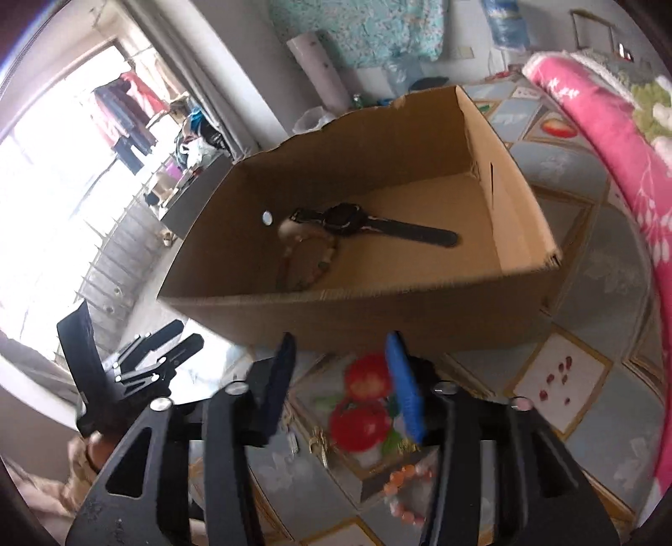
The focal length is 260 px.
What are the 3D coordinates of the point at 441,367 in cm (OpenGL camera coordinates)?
(7.4, -7.0, -17.7)

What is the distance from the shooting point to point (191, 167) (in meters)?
1.212

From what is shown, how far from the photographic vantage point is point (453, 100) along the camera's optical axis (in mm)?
193

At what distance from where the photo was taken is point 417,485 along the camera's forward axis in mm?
132

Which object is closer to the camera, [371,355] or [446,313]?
[446,313]

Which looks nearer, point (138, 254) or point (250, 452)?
point (250, 452)

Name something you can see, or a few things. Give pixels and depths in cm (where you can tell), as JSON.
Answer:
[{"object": "black watch", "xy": [370, 225], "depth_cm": 27.2}, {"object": "pink bracelet", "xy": [405, 489]}, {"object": "cardboard box", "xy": [378, 311], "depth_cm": 12.5}]

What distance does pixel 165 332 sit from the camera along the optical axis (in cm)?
23.4

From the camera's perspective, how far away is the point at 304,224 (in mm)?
309

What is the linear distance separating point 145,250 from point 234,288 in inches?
89.69

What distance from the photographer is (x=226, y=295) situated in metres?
0.264

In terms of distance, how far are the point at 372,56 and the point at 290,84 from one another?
23.72 inches

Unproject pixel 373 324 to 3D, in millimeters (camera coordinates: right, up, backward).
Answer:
(17, -27, -141)

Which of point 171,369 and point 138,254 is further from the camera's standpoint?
point 138,254

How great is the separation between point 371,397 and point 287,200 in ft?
0.894

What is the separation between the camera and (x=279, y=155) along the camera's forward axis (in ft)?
0.933

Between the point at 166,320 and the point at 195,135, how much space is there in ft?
4.140

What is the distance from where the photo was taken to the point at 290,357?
0.334 ft
